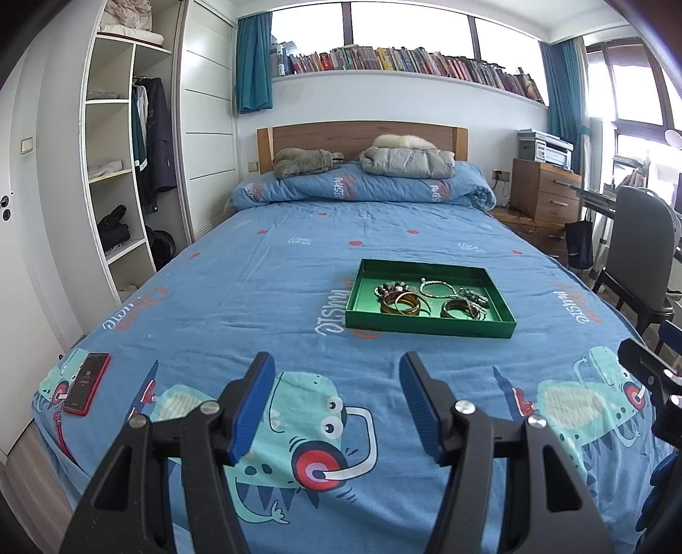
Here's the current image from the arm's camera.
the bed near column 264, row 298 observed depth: 54 centimetres
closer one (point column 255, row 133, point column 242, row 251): point column 242, row 251
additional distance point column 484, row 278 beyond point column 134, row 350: 14 centimetres
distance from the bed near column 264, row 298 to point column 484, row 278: 50 centimetres
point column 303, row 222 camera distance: 105 centimetres
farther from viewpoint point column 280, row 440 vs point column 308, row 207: point column 308, row 207
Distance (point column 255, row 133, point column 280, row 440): 210 centimetres
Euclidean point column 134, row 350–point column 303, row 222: 81 centimetres
